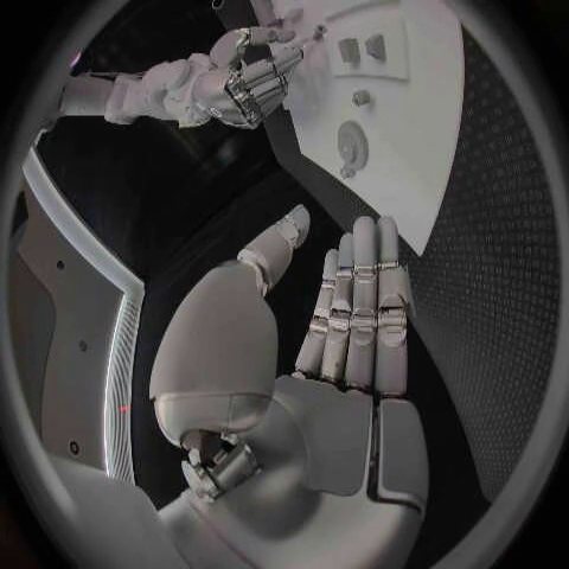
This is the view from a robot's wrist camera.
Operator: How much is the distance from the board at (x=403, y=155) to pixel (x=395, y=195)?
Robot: 5.2 centimetres
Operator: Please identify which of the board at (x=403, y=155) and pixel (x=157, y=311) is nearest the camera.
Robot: the board at (x=403, y=155)
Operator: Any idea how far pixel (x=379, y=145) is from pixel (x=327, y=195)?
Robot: 27.4 centimetres
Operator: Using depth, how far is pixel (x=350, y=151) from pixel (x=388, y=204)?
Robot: 8.6 centimetres
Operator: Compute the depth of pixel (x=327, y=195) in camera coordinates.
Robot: 42.6 centimetres
